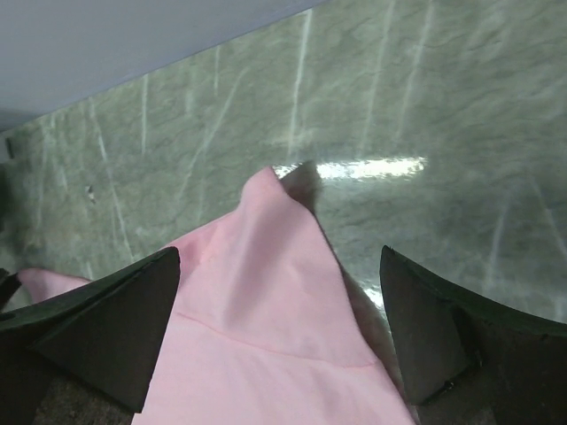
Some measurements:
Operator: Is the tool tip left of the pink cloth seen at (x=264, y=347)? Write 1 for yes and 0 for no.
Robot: 0
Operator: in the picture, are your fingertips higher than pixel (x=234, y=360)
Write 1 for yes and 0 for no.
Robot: 1
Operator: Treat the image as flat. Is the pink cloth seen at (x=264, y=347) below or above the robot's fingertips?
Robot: below
